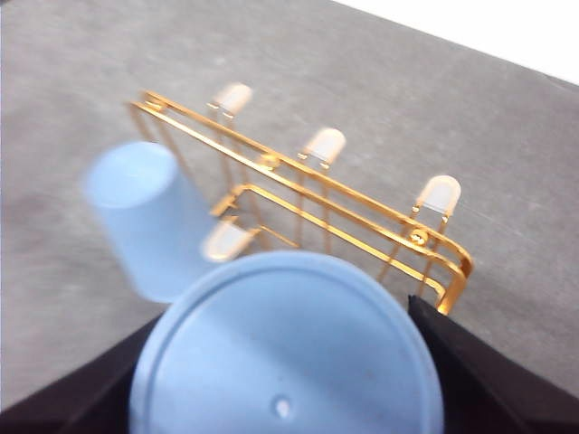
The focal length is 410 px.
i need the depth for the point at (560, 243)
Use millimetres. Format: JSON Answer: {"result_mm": 370}
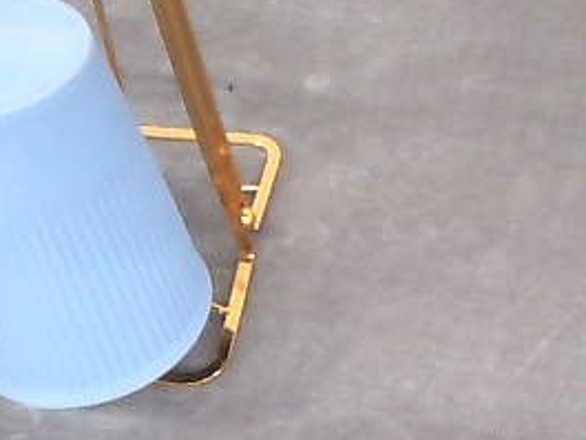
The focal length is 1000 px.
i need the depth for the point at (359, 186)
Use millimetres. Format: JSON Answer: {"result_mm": 436}
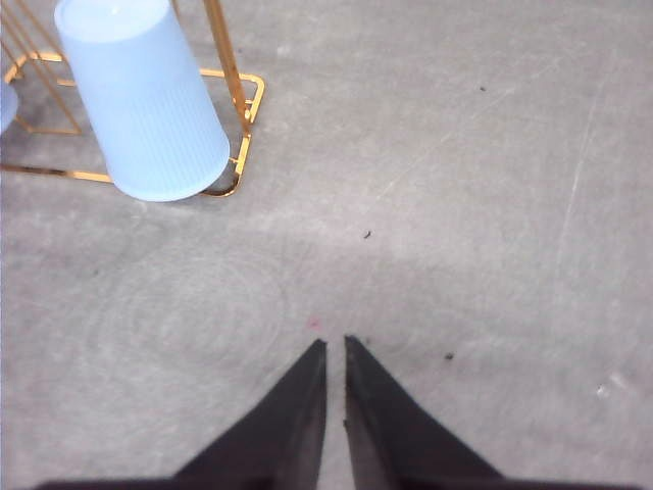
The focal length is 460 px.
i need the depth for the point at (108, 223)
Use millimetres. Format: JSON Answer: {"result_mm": 347}
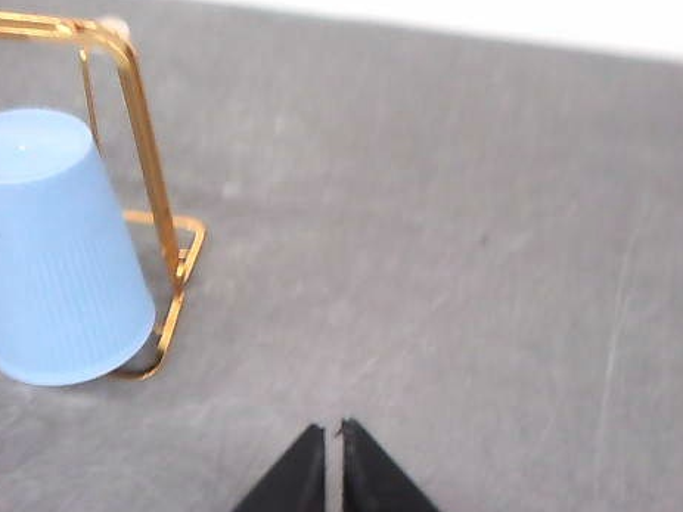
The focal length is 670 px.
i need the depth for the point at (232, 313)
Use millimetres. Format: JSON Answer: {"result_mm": 408}
